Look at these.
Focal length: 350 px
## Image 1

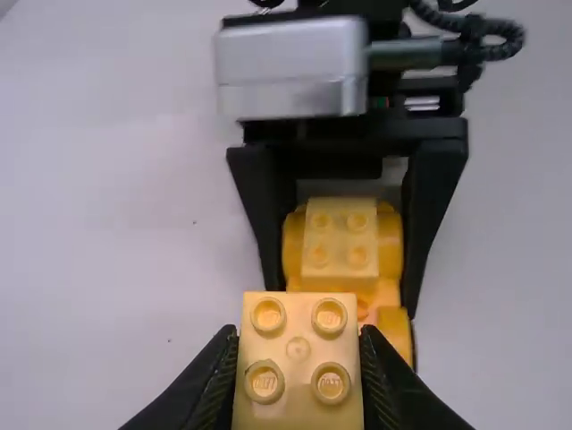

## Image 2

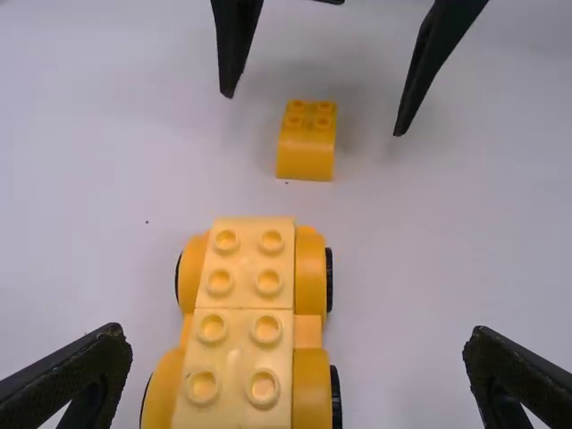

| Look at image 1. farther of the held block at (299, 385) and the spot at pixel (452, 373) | The spot at pixel (452, 373). |
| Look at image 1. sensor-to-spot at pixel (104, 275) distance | 21 centimetres. |
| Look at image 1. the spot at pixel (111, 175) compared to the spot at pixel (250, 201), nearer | The spot at pixel (250, 201). |
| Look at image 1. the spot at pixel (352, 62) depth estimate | 9 centimetres. |
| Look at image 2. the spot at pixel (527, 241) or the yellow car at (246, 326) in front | The yellow car at (246, 326). |
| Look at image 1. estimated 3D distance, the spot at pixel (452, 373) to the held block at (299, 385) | 10 centimetres. |
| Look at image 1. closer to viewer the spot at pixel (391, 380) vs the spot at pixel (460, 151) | The spot at pixel (391, 380). |
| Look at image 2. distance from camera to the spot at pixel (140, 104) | 25 centimetres. |
